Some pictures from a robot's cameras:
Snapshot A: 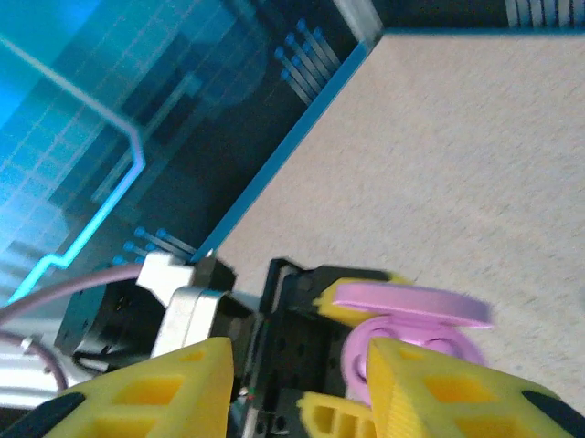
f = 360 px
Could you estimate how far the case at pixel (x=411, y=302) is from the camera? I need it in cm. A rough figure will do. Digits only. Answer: 12
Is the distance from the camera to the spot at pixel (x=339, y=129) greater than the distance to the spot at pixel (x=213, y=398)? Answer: yep
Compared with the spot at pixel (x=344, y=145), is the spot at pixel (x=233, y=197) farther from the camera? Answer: yep
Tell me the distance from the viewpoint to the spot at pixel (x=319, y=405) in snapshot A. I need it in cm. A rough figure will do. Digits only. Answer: 16
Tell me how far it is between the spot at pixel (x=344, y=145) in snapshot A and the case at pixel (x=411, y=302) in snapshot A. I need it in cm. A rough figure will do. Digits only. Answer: 58
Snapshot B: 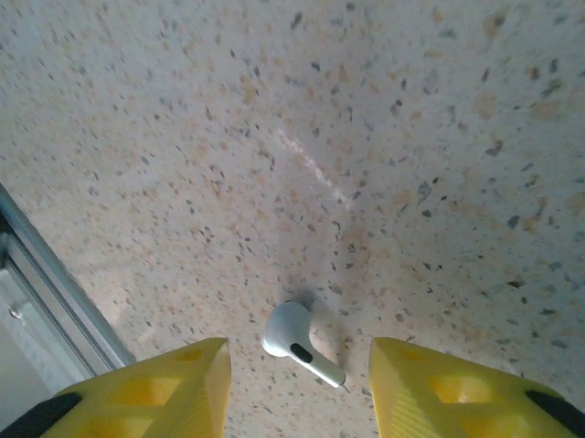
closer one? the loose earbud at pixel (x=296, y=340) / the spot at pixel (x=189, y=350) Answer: spot at pixel (x=189, y=350)
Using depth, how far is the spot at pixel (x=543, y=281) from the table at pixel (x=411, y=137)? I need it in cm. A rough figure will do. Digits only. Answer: 5
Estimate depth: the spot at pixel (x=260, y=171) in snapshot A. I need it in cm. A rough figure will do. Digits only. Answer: 81
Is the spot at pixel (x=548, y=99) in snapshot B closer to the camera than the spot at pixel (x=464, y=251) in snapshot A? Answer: yep
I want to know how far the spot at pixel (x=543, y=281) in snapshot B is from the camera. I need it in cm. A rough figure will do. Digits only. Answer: 8
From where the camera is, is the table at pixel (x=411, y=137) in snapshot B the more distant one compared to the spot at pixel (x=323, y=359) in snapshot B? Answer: nope
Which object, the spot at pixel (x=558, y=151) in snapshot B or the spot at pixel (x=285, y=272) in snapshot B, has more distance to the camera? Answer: spot at pixel (x=285, y=272) in snapshot B
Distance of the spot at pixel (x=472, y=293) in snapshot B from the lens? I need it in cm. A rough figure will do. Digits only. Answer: 9
